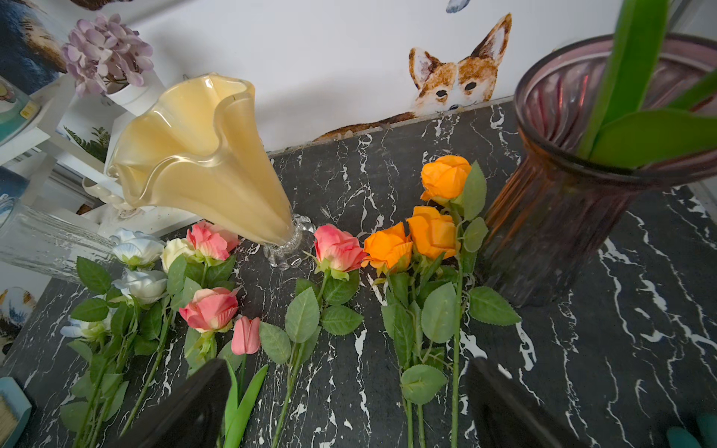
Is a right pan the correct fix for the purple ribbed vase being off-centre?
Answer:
yes
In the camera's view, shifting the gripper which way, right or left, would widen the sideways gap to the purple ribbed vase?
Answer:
left
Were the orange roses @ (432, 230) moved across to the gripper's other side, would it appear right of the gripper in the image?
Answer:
no
